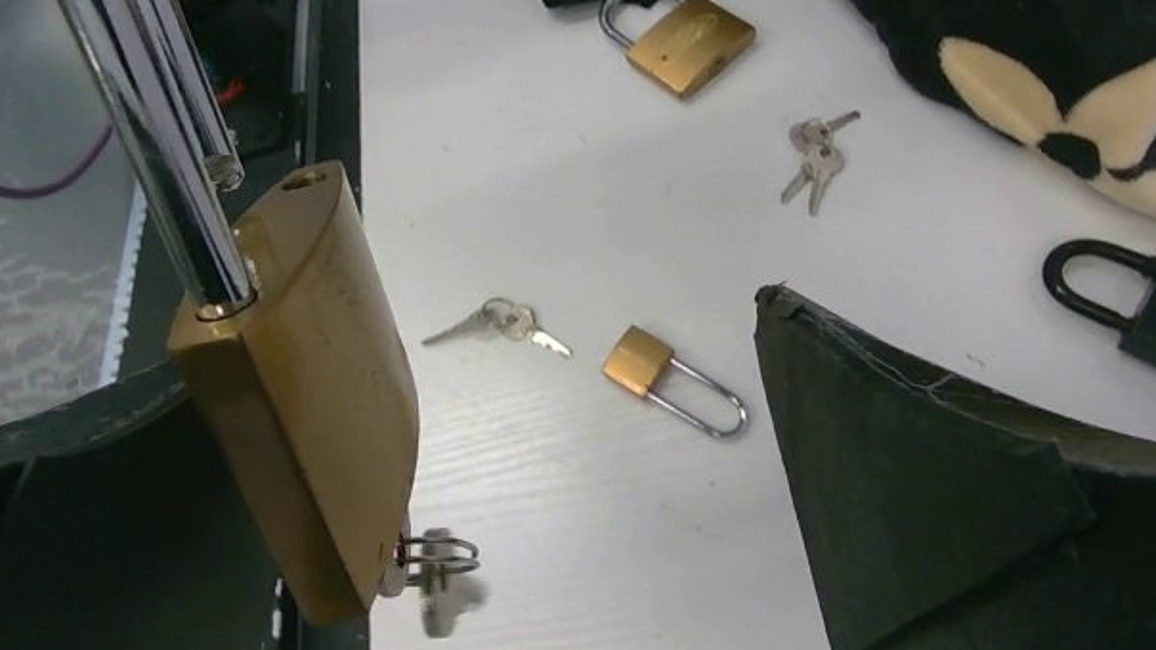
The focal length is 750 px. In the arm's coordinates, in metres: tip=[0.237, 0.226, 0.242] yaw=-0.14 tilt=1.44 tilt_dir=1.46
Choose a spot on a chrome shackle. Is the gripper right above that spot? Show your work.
Chrome shackle: pixel (123, 62)
Spot straight below the gripper: (648, 512)
Error right in the image ≈ -0.024 m
Error up in the image ≈ -0.011 m (measured parallel to the ground, though from here the point appears above the landing spot)
Image right, in the arm's axes = (cos(yaw), sin(yaw)) = (cos(-0.14), sin(-0.14)) = (0.990, -0.140)
Image up, in the arm's axes = (-sin(yaw), cos(yaw)) = (0.140, 0.990)
Move = error right * image right + error up * image up = -0.024 * (0.990, -0.140) + (-0.011) * (0.140, 0.990) = (-0.025, -0.008) m
New position = tip + move = (0.237, 0.226) + (-0.025, -0.008) = (0.212, 0.218) m
Length of the move = sqrt((-0.025)^2 + (-0.008)^2) = 0.026 m
Lined up (within 0.02 m)? 0.026 >= 0.02, so no
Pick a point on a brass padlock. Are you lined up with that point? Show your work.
Brass padlock: pixel (306, 387)
Spot straight below the gripper: (648, 512)
Error right in the image ≈ -0.021 m
Error up in the image ≈ -0.032 m (measured parallel to the ground, though from here the point appears above the landing spot)
Image right, in the arm's axes = (cos(yaw), sin(yaw)) = (cos(-0.14), sin(-0.14)) = (0.990, -0.140)
Image up, in the arm's axes = (-sin(yaw), cos(yaw)) = (0.140, 0.990)
Move = error right * image right + error up * image up = -0.021 * (0.990, -0.140) + (-0.032) * (0.140, 0.990) = (-0.025, -0.029) m
New position = tip + move = (0.237, 0.226) + (-0.025, -0.029) = (0.212, 0.197) m
Length of the move = sqrt((-0.025)^2 + (-0.029)^2) = 0.038 m
Lined up (within 0.02 m)? 0.038 >= 0.02, so no
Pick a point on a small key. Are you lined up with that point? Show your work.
Small key: pixel (434, 553)
Spot straight below the gripper: (648, 512)
Error right in the image ≈ -0.104 m
Error up in the image ≈ -0.014 m
Image right, in the arm's axes = (cos(yaw), sin(yaw)) = (cos(-0.14), sin(-0.14)) = (0.990, -0.140)
Image up, in the arm's axes = (-sin(yaw), cos(yaw)) = (0.140, 0.990)
Move = error right * image right + error up * image up = -0.104 * (0.990, -0.140) + (-0.014) * (0.140, 0.990) = (-0.105, 0.001) m
New position = tip + move = (0.237, 0.226) + (-0.105, 0.001) = (0.132, 0.227) m
Length of the move = sqrt((-0.105)^2 + 0.001^2) = 0.105 m
Lined up (within 0.02 m)? 0.105 >= 0.02, so no
